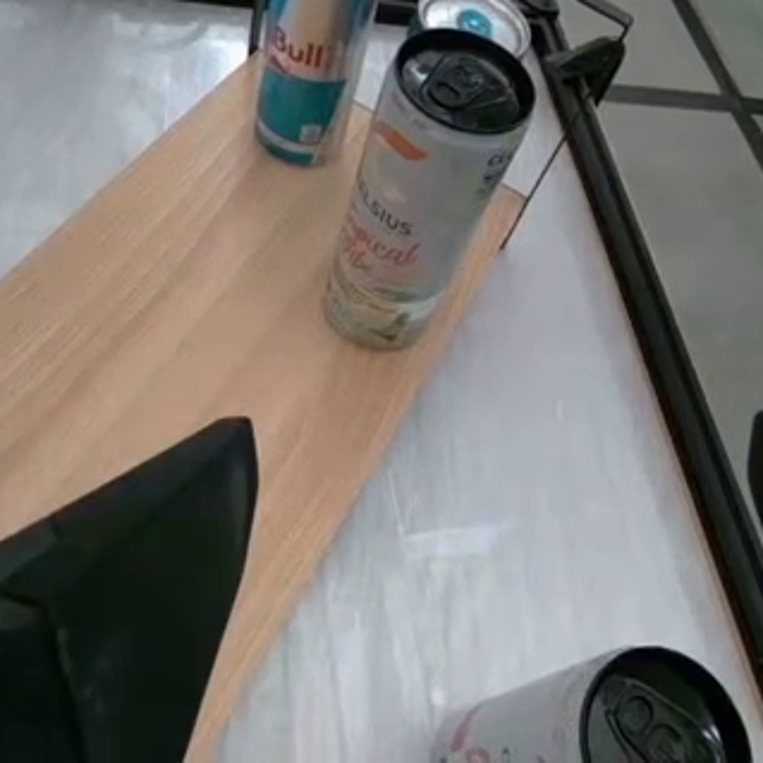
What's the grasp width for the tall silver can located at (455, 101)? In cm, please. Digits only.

5.2

